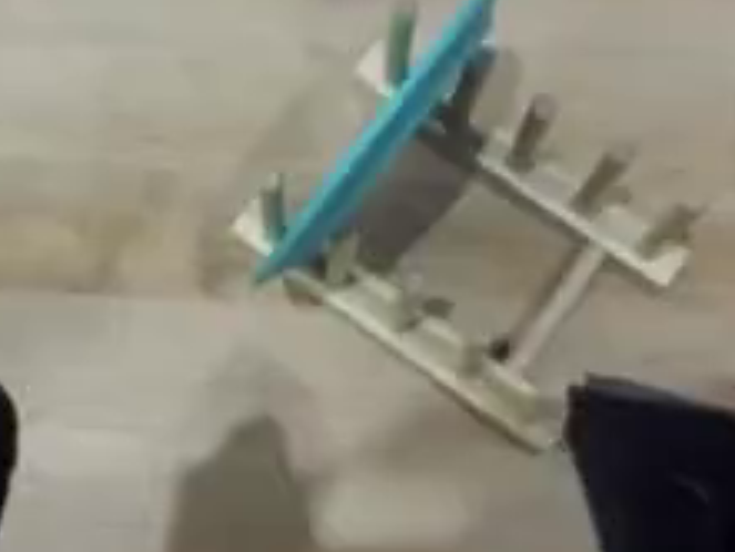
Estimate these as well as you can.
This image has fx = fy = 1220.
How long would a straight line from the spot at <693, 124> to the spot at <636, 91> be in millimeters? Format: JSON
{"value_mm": 22}
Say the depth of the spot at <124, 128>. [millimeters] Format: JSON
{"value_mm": 424}
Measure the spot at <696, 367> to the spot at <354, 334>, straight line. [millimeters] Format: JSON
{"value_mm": 114}
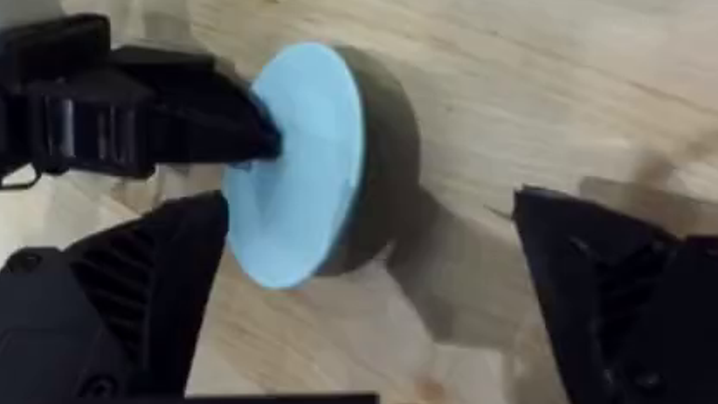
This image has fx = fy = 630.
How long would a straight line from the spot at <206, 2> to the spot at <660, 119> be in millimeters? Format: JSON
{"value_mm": 249}
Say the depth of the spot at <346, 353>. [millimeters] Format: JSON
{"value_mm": 307}
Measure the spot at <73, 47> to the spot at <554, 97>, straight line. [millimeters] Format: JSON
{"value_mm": 221}
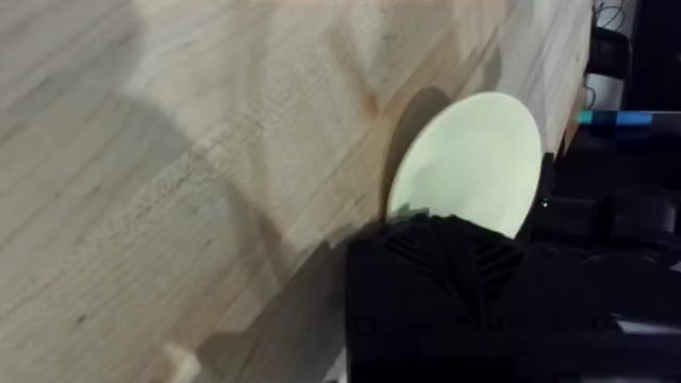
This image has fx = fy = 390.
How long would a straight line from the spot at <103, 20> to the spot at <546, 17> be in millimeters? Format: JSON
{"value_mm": 474}
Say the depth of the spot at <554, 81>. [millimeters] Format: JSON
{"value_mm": 524}
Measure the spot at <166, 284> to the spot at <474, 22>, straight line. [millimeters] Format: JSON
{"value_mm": 247}
